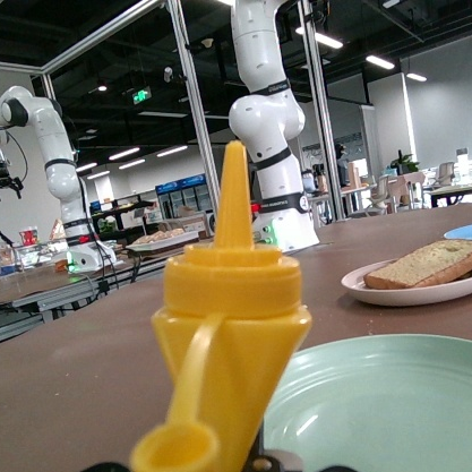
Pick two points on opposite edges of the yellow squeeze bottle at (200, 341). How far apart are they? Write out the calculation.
Physical size: about 3.6 cm
Opposite edges: (153, 325), (282, 371)
Size in the image = sqrt((282 - 153)^2 + (371 - 325)^2) = 137 px
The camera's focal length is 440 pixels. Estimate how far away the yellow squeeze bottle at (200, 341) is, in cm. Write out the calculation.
Depth = focal length * physical size / size in the image = 440 * 3.6 / 137 = 11.6 cm
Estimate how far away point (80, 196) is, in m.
1.697
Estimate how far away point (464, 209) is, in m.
1.326
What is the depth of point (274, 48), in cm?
105.4
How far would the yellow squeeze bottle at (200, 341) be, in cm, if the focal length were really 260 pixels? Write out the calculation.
Depth = focal length * physical size / size in the image = 260 * 3.6 / 137 = 6.8 cm
